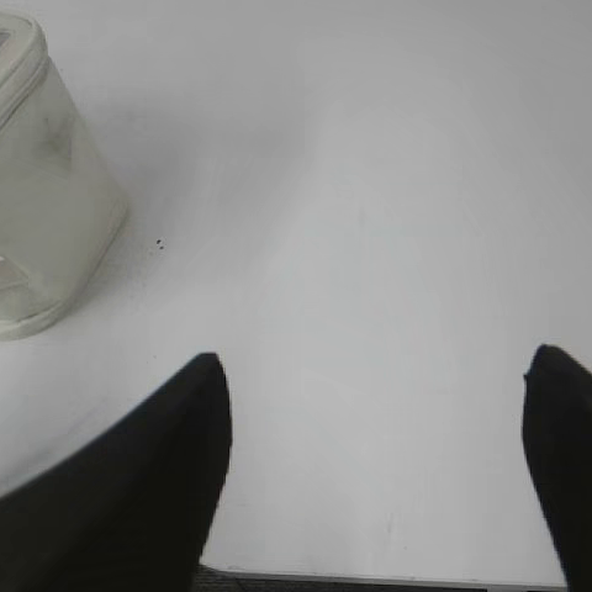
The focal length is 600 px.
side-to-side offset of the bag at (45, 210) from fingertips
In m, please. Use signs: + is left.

0.189

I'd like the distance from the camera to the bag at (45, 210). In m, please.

0.352

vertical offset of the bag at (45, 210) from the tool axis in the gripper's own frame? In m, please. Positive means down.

0.039

